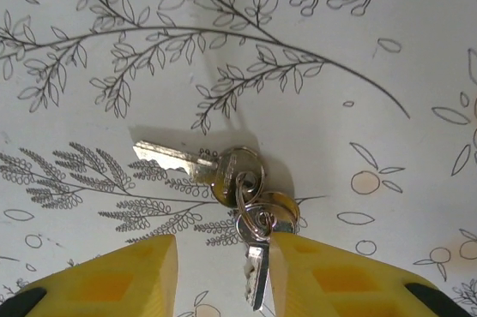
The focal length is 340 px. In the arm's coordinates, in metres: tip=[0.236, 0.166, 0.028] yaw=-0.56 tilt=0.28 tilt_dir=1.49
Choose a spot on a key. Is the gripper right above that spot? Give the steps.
Key: at (218, 172)
Going straight down, the gripper lands at: (230, 219)
Offset right in the picture ≈ -0.003 m
Offset up in the picture ≈ 0.017 m
Picture right, in the arm's axes = (cos(yaw), sin(yaw)) = (cos(-0.56), sin(-0.56)) = (0.847, -0.531)
Picture up, in the arm's axes = (-sin(yaw), cos(yaw)) = (0.531, 0.847)
Move = offset right * picture right + offset up * picture up = -0.003 * (0.847, -0.531) + 0.017 * (0.531, 0.847) = (0.006, 0.016) m
New position = tip + move = (0.236, 0.166) + (0.006, 0.016) = (0.242, 0.182) m
Length of the move = sqrt(0.006^2 + 0.016^2) = 0.017 m
Lined up (within 0.02 m)? 0.017 < 0.02, so yes
